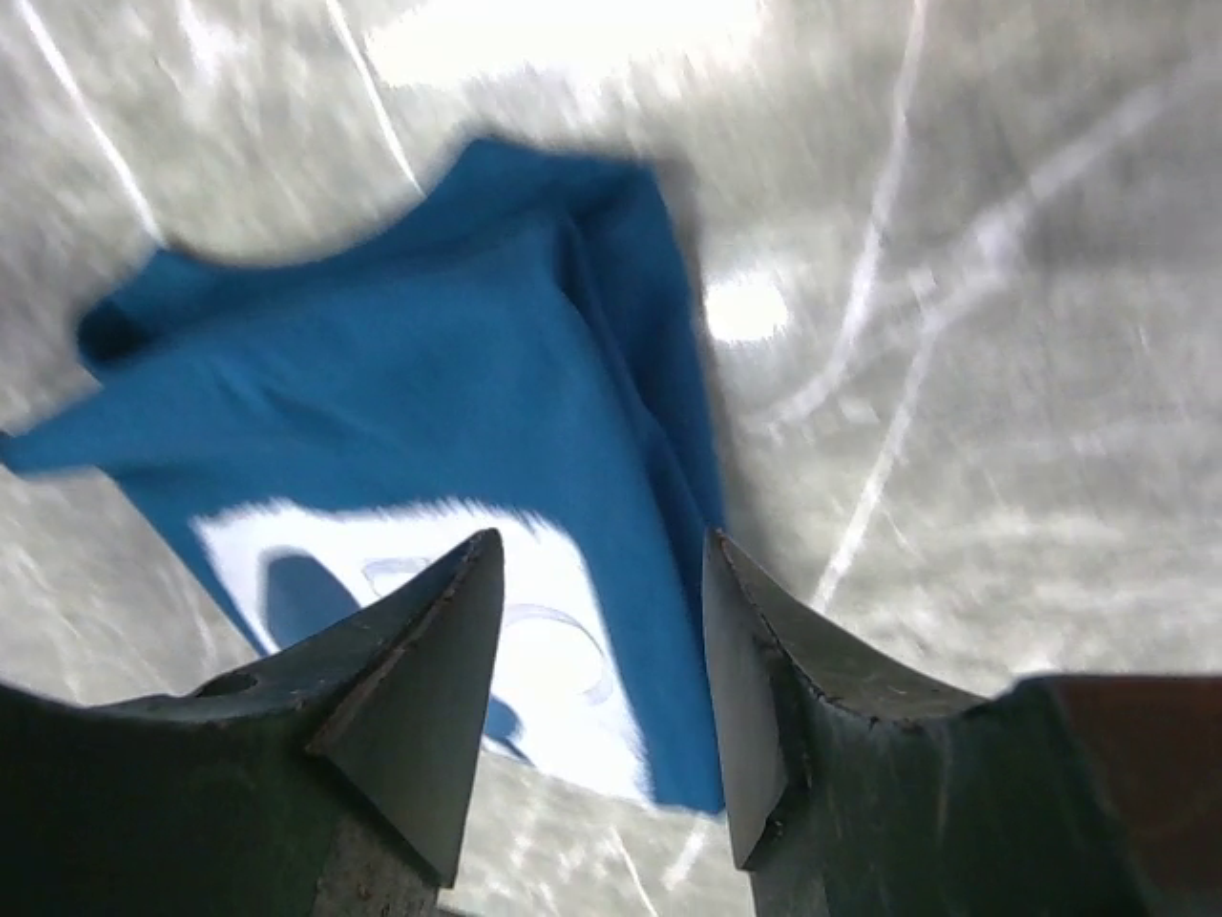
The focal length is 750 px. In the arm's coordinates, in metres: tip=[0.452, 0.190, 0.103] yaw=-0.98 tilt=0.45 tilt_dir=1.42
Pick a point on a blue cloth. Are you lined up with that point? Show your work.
Blue cloth: pixel (319, 421)
Spot straight below the gripper: (704, 378)
Error right in the image ≈ -0.111 m
Error up in the image ≈ -0.018 m
Image right, in the arm's axes = (cos(yaw), sin(yaw)) = (cos(-0.98), sin(-0.98)) = (0.557, -0.830)
Image up, in the arm's axes = (-sin(yaw), cos(yaw)) = (0.830, 0.557)
Move = error right · image right + error up · image up = -0.111 · (0.557, -0.830) + (-0.018) · (0.830, 0.557) = (-0.077, 0.082) m
Goal = tip + move = (0.452, 0.190) + (-0.077, 0.082) = (0.375, 0.272) m
Length of the move = √((-0.077)² + 0.082²) = 0.112 m
Lined up (within 0.02 m)? 0.112 ≥ 0.02, so no
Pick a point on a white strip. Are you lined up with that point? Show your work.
White strip: pixel (146, 209)
Spot straight below the gripper: (704, 378)
Error right in the image ≈ -0.199 m
Error up in the image ≈ 0.030 m
Image right, in the arm's axes = (cos(yaw), sin(yaw)) = (cos(-0.98), sin(-0.98)) = (0.557, -0.830)
Image up, in the arm's axes = (-sin(yaw), cos(yaw)) = (0.830, 0.557)
Move = error right · image right + error up · image up = -0.199 · (0.557, -0.830) + 0.030 · (0.830, 0.557) = (-0.086, 0.182) m
Goal = tip + move = (0.452, 0.190) + (-0.086, 0.182) = (0.366, 0.372) m
Length of the move = √((-0.086)² + 0.182²) = 0.201 m
Lined up (within 0.02 m)? 0.201 ≥ 0.02, so no
